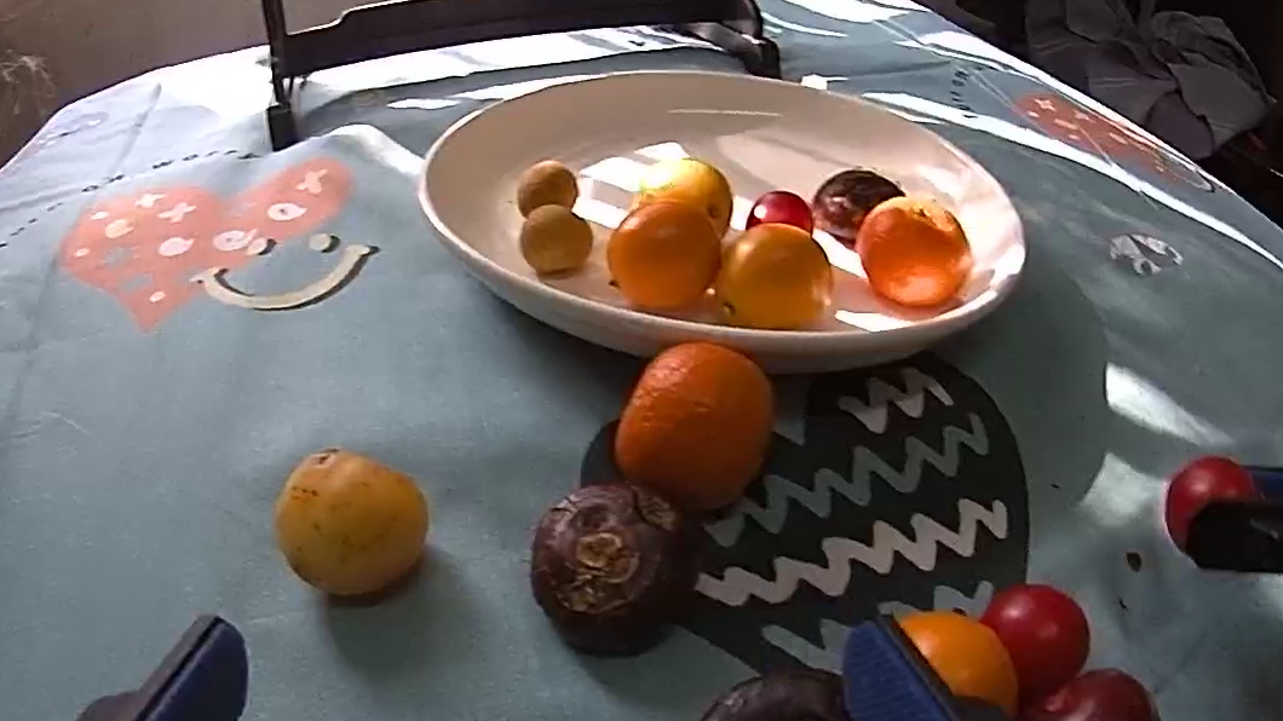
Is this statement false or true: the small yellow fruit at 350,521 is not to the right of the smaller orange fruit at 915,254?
true
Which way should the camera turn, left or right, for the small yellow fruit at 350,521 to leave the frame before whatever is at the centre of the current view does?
right
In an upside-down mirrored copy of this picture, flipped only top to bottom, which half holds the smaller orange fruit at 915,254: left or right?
right
